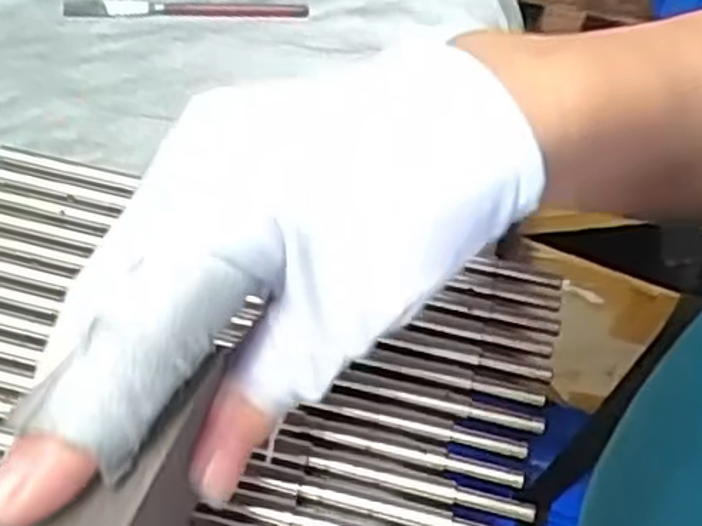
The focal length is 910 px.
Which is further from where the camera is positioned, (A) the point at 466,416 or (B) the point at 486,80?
(A) the point at 466,416

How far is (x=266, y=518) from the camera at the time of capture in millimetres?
263

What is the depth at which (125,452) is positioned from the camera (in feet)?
0.58

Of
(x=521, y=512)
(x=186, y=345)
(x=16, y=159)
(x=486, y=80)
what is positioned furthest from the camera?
(x=16, y=159)

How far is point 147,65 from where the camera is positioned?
0.39m

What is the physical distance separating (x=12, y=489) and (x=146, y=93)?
0.24 meters

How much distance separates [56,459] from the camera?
0.17 m

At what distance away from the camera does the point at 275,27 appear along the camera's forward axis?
413 mm

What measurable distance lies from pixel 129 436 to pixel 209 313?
2.9 centimetres

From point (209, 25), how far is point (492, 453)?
0.773 feet

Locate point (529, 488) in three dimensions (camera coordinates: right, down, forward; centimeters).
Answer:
(5.4, 6.8, 27.5)

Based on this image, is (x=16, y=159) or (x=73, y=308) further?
(x=16, y=159)

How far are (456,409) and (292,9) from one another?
0.21m

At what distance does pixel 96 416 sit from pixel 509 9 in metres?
0.34

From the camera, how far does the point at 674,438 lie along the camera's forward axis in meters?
0.19

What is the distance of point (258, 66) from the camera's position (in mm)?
402

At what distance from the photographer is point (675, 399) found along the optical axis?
0.20 m

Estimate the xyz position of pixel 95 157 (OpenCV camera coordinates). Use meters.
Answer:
(-0.099, -0.041, 0.353)

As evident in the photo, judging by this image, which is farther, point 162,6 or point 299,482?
point 162,6

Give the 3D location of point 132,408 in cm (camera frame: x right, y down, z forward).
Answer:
(-4.2, 2.8, 17.5)

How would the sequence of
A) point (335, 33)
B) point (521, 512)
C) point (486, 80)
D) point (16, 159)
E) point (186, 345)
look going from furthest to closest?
point (335, 33)
point (16, 159)
point (521, 512)
point (486, 80)
point (186, 345)

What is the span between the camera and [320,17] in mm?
416
